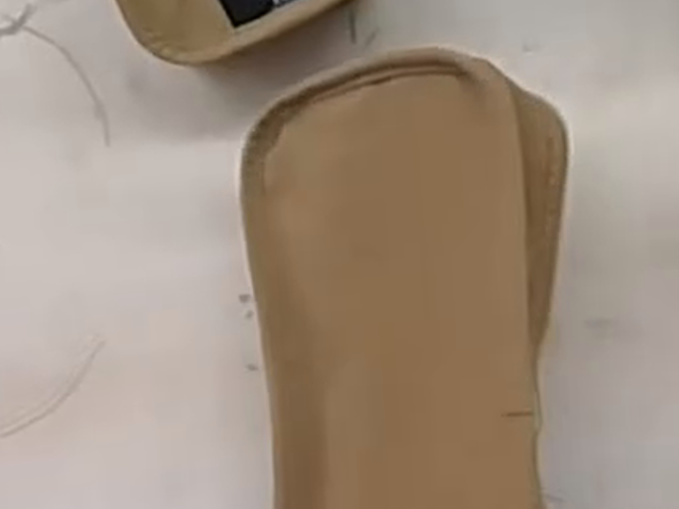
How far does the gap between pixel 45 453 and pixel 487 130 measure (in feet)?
0.626

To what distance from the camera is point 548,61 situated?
0.408 meters

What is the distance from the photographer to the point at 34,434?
1.317ft

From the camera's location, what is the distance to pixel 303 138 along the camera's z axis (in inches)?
13.92

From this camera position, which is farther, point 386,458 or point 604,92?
point 604,92

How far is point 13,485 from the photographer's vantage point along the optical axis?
0.399m

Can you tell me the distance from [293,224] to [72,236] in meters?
0.097

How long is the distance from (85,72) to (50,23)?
24 millimetres

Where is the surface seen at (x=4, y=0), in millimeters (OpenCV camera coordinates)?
(-121, -91, 425)

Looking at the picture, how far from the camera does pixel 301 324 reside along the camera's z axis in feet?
1.136

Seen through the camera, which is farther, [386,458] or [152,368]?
[152,368]

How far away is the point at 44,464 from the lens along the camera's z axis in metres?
0.399

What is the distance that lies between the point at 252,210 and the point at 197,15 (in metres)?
0.063

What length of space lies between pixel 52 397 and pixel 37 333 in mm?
23

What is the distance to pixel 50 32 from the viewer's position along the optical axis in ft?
1.384

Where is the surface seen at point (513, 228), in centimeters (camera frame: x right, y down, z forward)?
(4.6, -0.7, 32.1)

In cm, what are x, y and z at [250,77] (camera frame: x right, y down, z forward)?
(-3.1, -6.1, 41.0)

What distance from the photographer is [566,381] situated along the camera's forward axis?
0.389 metres

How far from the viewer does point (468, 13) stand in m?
0.413

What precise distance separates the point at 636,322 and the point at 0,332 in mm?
215
